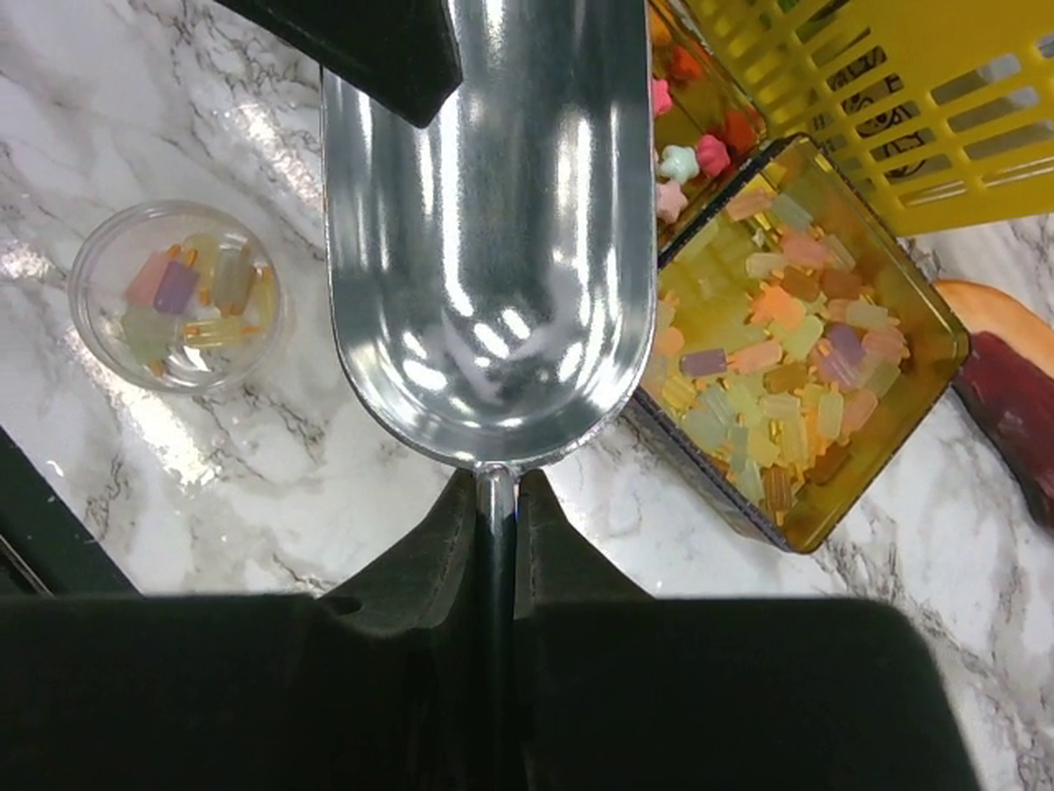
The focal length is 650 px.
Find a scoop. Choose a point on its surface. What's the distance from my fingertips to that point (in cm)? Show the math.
Where the fingertips would meet: at (504, 484), depth ≈ 14.9 cm
Scoop: at (491, 239), depth ≈ 11.6 cm
Forward = object depth - fingertip depth = 11.6 - 14.9 = -3.3 cm
Right of the fingertips ≈ -0.1 cm
Down from the fingertips ≈ -4.8 cm
Straight-line distance = sqrt(forward^2 + right^2 + down^2) = sqrt((-3.3)^2 + (-0.1)^2 + (-4.8)^2) = 5.8 cm
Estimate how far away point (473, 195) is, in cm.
11.6
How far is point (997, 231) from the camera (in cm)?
44.6
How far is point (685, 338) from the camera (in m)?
0.38
